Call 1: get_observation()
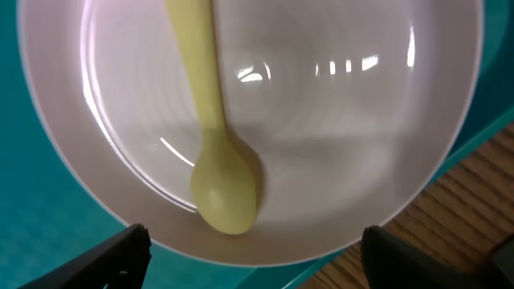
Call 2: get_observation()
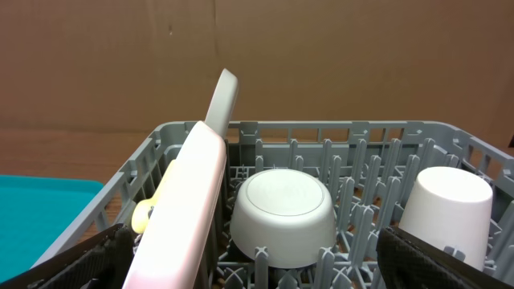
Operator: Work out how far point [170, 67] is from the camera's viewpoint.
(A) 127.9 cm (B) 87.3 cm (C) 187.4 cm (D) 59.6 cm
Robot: (D) 59.6 cm
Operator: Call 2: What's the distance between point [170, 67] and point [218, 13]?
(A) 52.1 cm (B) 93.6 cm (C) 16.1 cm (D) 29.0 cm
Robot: (C) 16.1 cm
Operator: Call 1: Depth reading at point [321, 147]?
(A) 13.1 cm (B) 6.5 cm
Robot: (A) 13.1 cm
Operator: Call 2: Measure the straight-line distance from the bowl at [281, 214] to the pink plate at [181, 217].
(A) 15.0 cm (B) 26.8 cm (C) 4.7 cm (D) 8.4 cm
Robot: (A) 15.0 cm
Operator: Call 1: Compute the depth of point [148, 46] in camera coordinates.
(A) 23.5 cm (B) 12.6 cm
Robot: (B) 12.6 cm
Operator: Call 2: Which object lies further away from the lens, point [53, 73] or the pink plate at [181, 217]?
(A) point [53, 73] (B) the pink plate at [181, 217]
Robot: (A) point [53, 73]
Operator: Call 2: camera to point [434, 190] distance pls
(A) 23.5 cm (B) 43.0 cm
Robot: (A) 23.5 cm
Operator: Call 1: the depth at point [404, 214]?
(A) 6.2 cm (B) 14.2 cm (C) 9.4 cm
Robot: (B) 14.2 cm
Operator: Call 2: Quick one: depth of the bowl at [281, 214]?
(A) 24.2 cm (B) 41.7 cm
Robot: (A) 24.2 cm
